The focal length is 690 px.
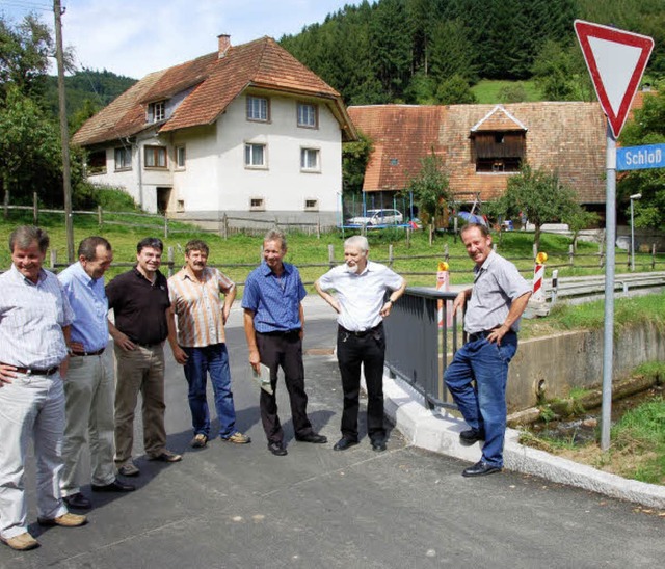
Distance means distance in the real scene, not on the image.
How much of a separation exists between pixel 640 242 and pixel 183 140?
2813cm

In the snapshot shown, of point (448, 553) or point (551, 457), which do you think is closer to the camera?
point (448, 553)

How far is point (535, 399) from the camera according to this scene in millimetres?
10891

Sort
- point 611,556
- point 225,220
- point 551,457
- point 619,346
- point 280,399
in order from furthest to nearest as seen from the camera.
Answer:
point 225,220, point 619,346, point 280,399, point 551,457, point 611,556

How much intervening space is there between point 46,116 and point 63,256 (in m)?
15.4

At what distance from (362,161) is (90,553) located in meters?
43.0

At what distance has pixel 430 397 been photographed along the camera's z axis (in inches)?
254

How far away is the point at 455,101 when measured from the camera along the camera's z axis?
77625 mm

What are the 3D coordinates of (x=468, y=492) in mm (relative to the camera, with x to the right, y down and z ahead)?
(952, 1462, 4859)

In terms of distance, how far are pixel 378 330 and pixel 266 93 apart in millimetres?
30679

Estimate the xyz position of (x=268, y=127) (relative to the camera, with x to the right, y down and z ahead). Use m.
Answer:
(-3.22, -7.94, 34.91)

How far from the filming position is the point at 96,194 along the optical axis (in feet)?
114

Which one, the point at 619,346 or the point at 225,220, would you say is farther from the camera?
the point at 225,220

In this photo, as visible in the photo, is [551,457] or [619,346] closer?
[551,457]

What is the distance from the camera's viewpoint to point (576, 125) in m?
46.4

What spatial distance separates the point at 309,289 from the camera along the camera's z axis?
22375 millimetres

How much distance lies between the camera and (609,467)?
504cm

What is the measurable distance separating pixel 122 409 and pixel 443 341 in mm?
2915

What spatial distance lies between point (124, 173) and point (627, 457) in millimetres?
35810

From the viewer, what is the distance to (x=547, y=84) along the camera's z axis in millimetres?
72250

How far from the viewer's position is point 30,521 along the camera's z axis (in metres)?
4.54

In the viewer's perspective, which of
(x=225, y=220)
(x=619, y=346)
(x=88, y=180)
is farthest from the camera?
(x=88, y=180)

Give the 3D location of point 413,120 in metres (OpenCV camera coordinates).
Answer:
(5.60, -11.37, 48.12)
